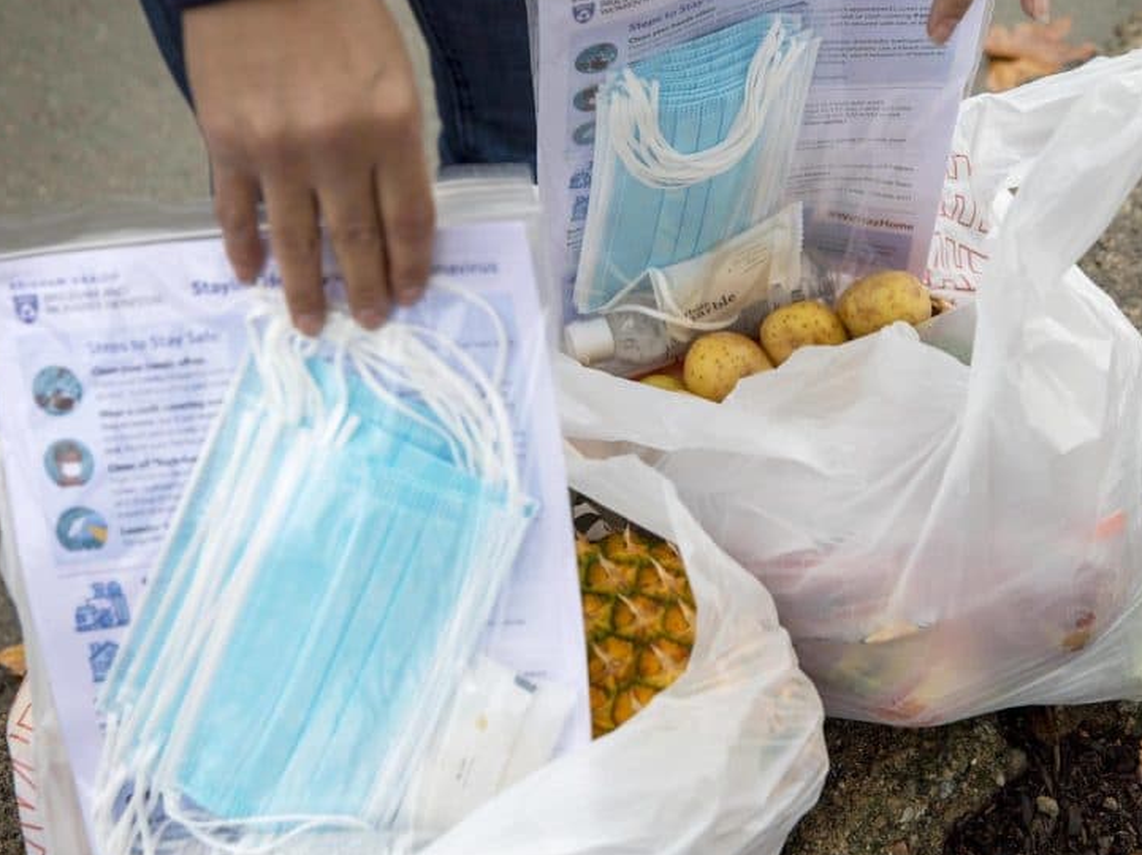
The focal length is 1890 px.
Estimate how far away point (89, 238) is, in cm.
71.1
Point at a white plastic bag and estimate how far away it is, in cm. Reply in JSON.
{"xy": [979, 456], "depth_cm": 81.0}
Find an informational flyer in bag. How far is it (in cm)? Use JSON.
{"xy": [156, 407], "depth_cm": 72.4}
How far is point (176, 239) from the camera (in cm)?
70.7
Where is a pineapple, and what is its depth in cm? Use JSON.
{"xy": [632, 623], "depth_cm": 83.1}
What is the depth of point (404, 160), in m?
0.645
